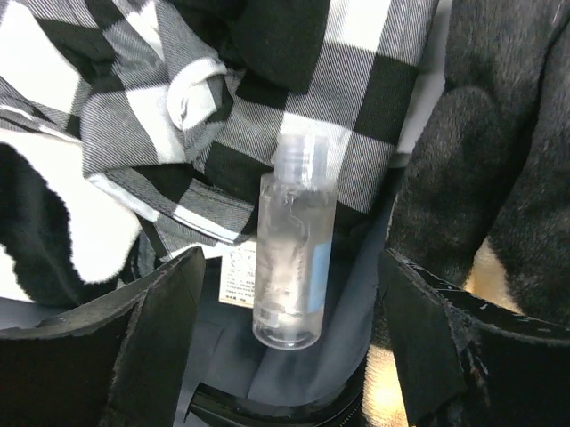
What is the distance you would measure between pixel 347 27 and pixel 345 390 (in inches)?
7.34

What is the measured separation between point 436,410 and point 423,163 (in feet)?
0.313

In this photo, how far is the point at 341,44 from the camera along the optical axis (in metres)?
0.170

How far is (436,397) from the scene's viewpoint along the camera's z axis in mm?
90

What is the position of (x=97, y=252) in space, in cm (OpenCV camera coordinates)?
(-10.7, 2.1, 19.2)

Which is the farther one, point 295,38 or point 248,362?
point 248,362

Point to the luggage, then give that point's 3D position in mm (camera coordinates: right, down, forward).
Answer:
[349,311], at (35, 57, 203)

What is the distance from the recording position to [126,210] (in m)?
0.191

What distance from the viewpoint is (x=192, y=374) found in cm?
20.3

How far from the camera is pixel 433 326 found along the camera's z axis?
0.091m

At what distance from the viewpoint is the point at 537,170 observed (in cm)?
12.3

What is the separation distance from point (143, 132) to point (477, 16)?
0.501 ft

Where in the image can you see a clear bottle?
(293, 258)

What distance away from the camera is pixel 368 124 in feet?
0.591

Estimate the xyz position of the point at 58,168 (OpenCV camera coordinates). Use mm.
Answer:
(-121, -24, 180)

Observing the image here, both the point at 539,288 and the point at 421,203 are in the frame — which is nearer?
the point at 539,288

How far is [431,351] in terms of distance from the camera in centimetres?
9.3

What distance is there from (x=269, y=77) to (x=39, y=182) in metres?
0.133

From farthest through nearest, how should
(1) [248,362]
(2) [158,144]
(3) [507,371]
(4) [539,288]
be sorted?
1. (1) [248,362]
2. (2) [158,144]
3. (4) [539,288]
4. (3) [507,371]
